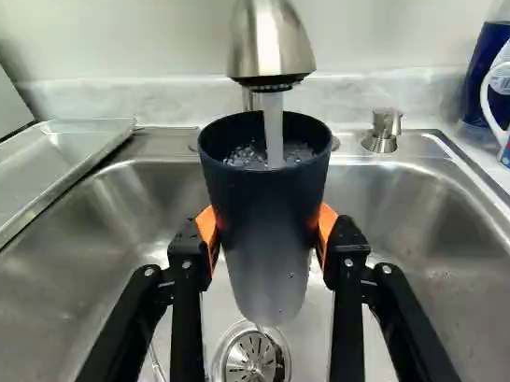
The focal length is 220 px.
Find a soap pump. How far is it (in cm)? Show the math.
Position in the image: (384, 131)
Edge pixels: (377, 152), (387, 108)
Size in the image = sqrt((387 - 377)**2 + (152 - 108)**2) = 45 px
Actual size ~ 6.6 cm
Depth = focal length * actual size / size in the image = 220 * 6.6 / 45 = 32.3 cm
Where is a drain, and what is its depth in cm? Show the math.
Position in the image: (251, 356)
Edge pixels: (216, 351), (289, 351)
Size in the image = 289 - 216 = 73 px
Actual size ~ 11.0 cm
Depth = focal length * actual size / size in the image = 220 * 11.0 / 73 = 33.2 cm
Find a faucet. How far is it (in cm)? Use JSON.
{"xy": [271, 35], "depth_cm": 11.8}
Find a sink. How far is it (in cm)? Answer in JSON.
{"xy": [405, 216], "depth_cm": 34.7}
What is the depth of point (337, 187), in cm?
36.0
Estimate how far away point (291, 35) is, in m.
0.119
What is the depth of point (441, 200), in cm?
30.1
